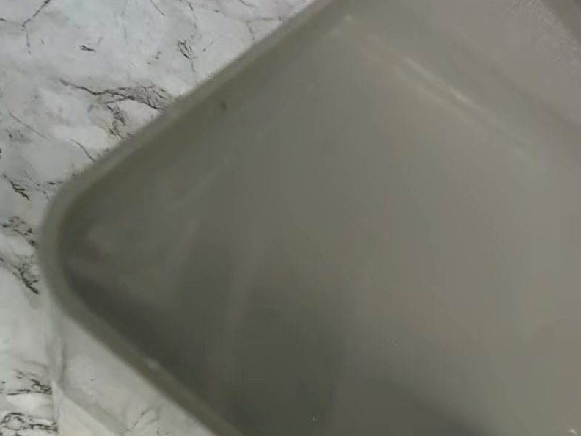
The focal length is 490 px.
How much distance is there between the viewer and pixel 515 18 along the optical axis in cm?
14.7

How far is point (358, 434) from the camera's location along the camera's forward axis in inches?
3.45

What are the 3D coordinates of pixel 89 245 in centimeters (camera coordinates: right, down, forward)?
(-2.9, 0.4, 8.2)

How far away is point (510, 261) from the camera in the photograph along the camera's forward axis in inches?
4.53

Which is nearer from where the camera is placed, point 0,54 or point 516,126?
point 516,126

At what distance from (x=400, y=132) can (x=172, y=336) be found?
0.216 feet

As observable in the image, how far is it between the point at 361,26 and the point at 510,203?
0.056 meters

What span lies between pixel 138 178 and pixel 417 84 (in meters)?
0.070

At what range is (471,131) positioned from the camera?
12.4cm

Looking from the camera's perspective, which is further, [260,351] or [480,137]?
[480,137]

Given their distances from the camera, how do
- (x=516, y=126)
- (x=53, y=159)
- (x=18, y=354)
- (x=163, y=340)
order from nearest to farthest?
(x=163, y=340)
(x=516, y=126)
(x=18, y=354)
(x=53, y=159)

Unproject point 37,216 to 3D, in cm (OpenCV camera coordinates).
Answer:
(-12.6, 0.1, 28.0)

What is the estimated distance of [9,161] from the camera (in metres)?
0.285

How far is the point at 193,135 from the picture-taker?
0.301 ft

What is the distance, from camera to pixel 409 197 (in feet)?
0.357

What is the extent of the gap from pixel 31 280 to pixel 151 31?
0.552 ft

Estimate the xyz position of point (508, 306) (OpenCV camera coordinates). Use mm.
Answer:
(53, 20, 110)

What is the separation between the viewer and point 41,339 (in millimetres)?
258

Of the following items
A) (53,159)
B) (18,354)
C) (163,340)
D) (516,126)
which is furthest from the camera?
(53,159)

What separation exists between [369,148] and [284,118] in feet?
0.066

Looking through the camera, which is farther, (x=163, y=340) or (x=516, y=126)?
(x=516, y=126)

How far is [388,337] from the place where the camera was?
0.096 meters

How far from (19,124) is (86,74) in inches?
1.88
